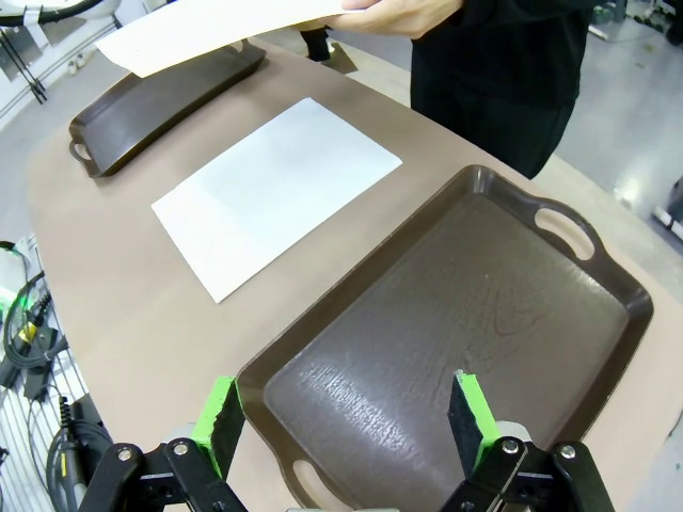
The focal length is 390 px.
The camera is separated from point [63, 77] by 2888 millimetres.
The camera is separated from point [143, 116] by 631 millimetres.
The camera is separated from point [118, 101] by 676 millimetres.
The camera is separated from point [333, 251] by 442 millimetres.
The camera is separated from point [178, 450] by 86 millimetres.
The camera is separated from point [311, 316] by 384 millimetres.
